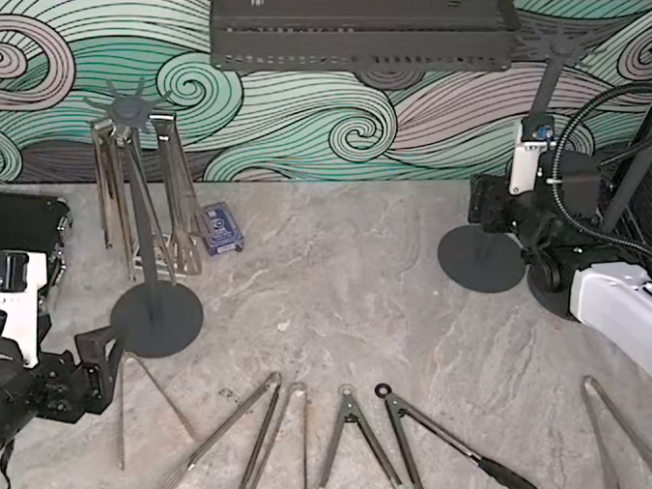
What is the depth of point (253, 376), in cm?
100.0
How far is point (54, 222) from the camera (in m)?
1.118
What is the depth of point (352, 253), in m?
1.162
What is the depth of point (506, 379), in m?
0.994
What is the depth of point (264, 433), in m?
0.928
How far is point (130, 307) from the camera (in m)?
1.067
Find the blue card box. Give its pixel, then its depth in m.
(222, 235), 1.144 m
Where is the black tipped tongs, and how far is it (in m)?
(403, 414), 0.952 m
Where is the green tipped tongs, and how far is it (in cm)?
(349, 415), 94.9 cm
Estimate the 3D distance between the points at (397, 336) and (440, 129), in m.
0.386
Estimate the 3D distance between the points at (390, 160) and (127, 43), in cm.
49.5
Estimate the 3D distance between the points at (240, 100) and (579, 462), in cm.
73.1
